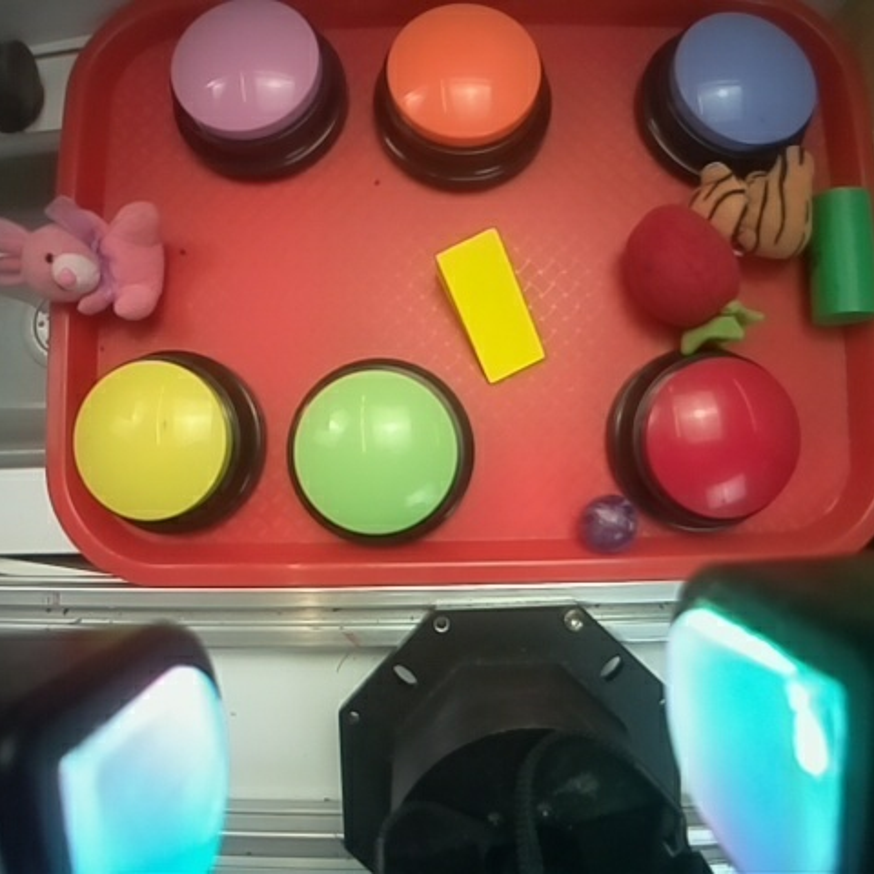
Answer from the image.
| the tiger toy at pixel [756, 199]–the pink bunny at pixel [77, 259] distance (centimetres) | 30 |
| the purple ball at pixel [609, 527]–the plush strawberry at pixel [681, 264] distance (centimetres) | 12 |
| the yellow button at pixel [155, 439]–the red tray at pixel [102, 545] distance (centimetres) | 6 |
| the light green button at pixel [376, 450]–the small yellow wedge-shaped block at pixel [490, 304] distance (centimetres) | 9 |
| physical length of the small yellow wedge-shaped block (centimetres) | 6 |
| width across the small yellow wedge-shaped block (centimetres) | 3 |
